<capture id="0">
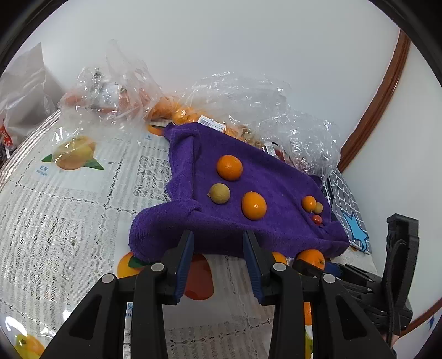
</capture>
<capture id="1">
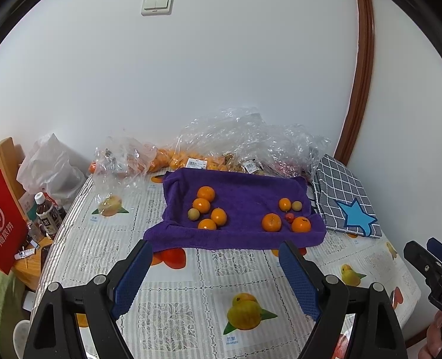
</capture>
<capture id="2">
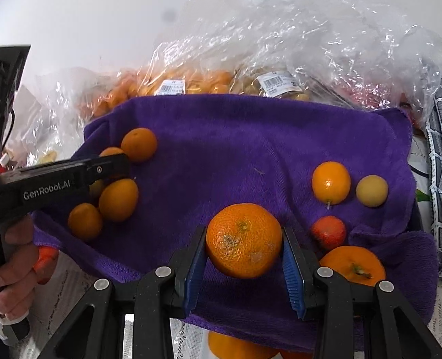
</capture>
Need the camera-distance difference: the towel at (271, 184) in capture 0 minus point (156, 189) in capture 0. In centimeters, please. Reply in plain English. Just about 14.0 centimeters.
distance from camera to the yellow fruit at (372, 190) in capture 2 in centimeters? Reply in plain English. I'd say 13.1 centimeters.
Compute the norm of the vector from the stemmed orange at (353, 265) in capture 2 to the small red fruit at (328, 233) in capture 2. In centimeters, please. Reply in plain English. Looks like 3.9 centimeters.
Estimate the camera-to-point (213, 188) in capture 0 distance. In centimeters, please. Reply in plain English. Somewhere near 20.5 centimeters.
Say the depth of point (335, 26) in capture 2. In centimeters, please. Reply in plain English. 19.4 centimeters, roughly.
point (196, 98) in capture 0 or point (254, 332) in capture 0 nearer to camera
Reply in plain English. The nearer one is point (254, 332) in capture 0.
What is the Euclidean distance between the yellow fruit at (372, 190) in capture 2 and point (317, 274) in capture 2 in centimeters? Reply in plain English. I'd say 10.2 centimeters.
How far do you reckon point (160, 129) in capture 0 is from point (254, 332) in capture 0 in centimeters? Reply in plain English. 32.8 centimeters or so.
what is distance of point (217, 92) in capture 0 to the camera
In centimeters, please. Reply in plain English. The camera is 34.7 centimeters from point (217, 92) in capture 0.
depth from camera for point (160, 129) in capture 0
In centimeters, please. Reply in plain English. It's roughly 28.3 centimeters from the lens.
